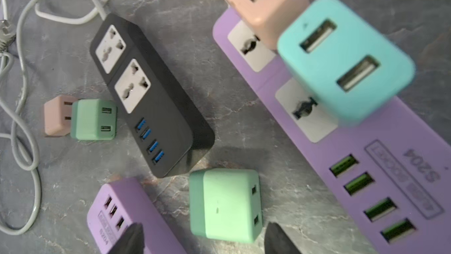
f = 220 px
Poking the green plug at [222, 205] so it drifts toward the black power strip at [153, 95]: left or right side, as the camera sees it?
right
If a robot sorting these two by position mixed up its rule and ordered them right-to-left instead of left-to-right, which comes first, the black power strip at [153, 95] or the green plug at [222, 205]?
the green plug
